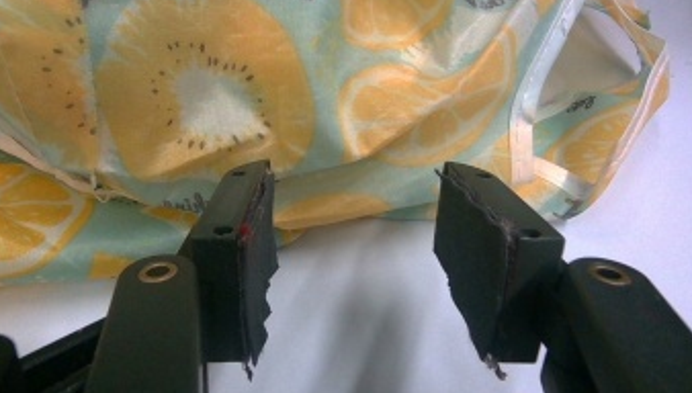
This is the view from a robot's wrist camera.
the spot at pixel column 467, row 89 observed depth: 10.4 cm
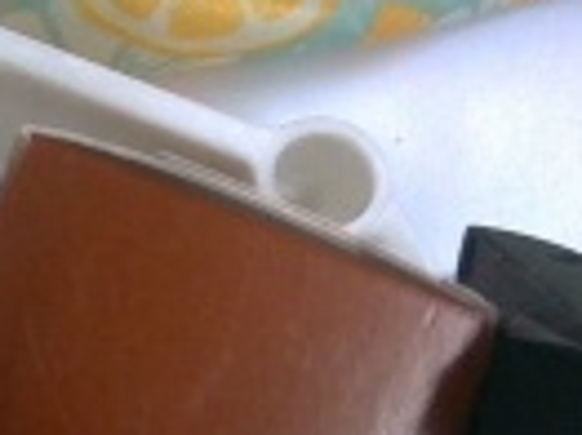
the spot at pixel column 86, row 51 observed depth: 13.3 cm
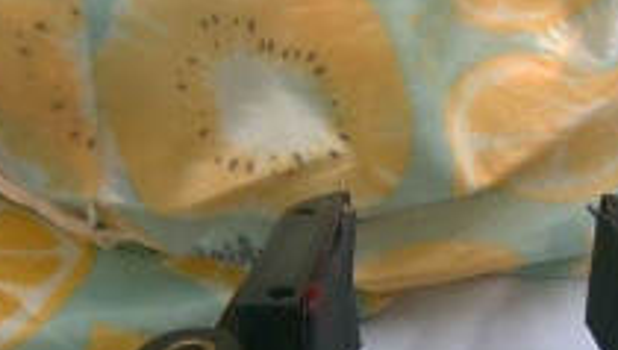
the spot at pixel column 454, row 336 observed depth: 12.5 cm
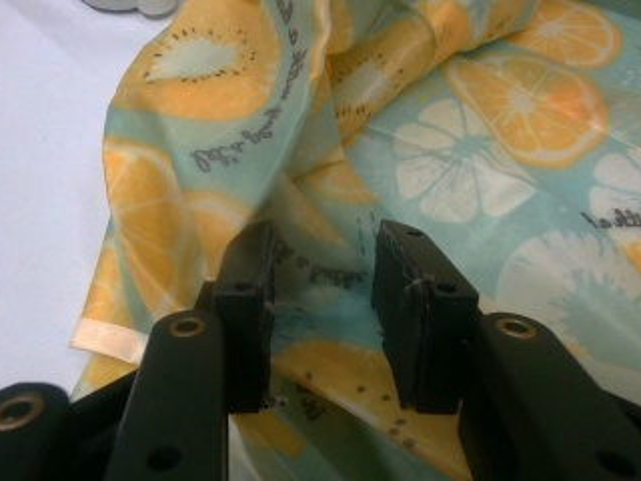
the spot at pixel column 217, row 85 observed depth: 8.4 cm
